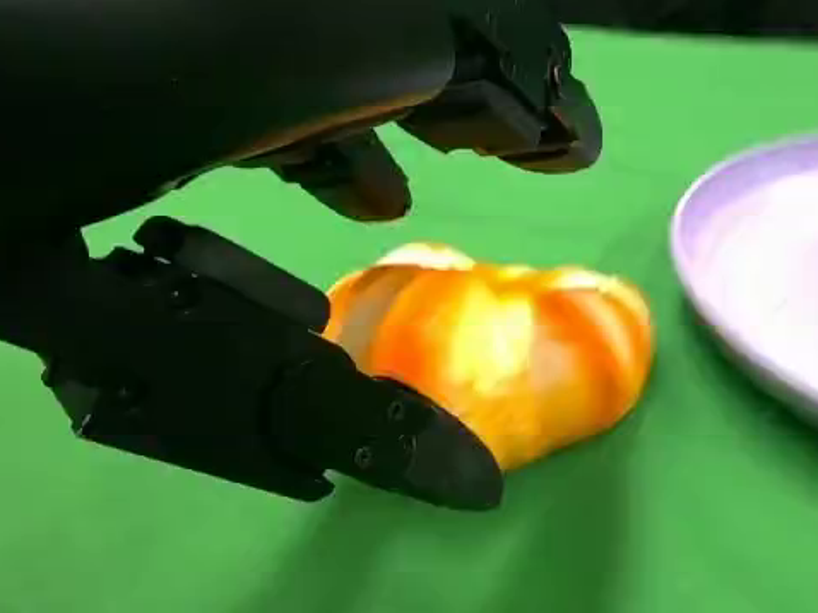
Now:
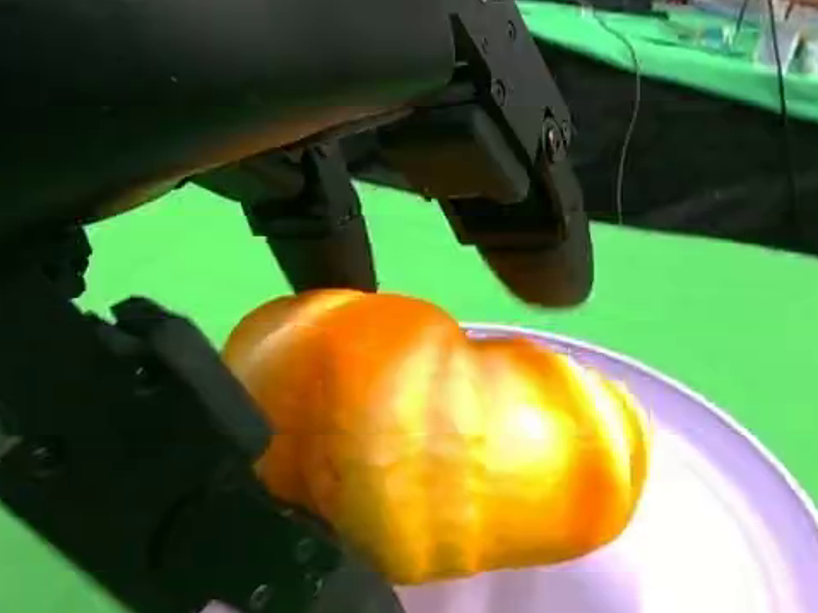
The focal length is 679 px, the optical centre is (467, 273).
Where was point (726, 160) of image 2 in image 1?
out of view
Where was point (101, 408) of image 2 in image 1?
on the gripper
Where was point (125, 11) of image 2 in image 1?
on the gripper
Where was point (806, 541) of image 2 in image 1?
out of view
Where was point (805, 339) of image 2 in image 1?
out of view
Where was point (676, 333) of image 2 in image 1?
out of view
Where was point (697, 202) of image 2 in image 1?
out of view
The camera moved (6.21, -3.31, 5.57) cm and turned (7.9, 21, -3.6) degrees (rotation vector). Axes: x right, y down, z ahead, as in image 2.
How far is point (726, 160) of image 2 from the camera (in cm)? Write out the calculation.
In image 1: out of view, so can't triangulate
Depth ≈ 88.4 cm
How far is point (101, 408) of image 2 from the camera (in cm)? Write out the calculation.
In image 1: it moves with the camera, so can't triangulate
Depth ≈ 7.9 cm
